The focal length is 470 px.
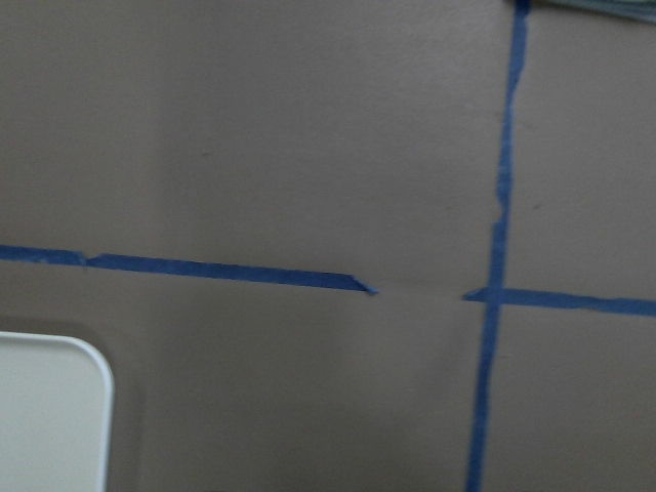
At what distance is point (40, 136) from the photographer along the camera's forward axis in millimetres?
319

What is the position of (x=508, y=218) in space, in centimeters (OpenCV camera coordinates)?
(11.3, -1.6, 29.8)

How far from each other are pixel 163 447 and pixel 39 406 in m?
0.087

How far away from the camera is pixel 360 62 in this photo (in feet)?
1.005

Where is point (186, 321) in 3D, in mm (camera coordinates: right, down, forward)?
(-93, 50, 308)

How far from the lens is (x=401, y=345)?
0.982 ft

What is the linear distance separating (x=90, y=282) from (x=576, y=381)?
1.040ft

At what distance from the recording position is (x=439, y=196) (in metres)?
0.300

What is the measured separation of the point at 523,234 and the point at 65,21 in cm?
33.5

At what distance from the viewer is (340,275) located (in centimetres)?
30.3

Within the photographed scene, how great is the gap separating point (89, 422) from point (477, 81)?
333 millimetres

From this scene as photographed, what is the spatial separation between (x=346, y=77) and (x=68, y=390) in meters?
0.273

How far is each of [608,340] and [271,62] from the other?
27.6 cm

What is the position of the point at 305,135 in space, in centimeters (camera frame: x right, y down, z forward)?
(-1.5, -7.0, 30.7)

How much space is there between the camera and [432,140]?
11.88 inches

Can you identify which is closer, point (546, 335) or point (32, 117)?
point (546, 335)

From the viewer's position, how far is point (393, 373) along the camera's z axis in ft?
0.981

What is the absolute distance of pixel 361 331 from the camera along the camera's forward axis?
0.301 metres

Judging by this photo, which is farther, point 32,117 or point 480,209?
point 32,117

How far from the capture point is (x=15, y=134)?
1.051ft

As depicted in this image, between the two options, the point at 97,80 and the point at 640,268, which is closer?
the point at 640,268
